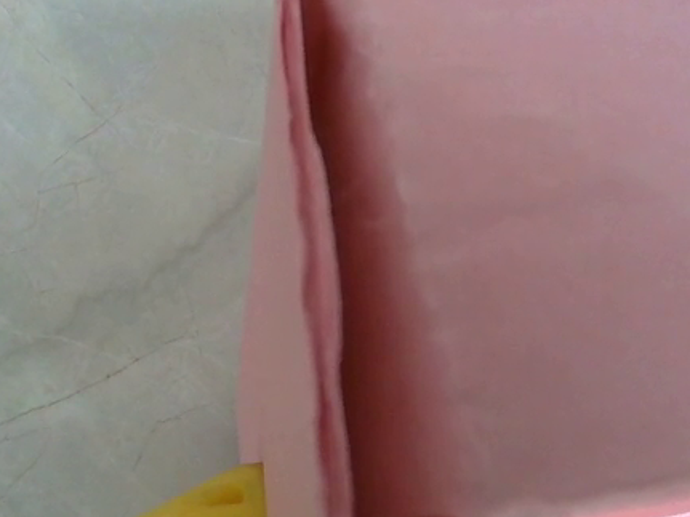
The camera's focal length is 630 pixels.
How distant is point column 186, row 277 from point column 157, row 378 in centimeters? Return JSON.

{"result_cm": 2.4}

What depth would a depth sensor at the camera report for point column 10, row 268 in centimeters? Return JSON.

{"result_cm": 13.4}

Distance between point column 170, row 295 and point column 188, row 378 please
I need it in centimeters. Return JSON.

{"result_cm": 1.9}

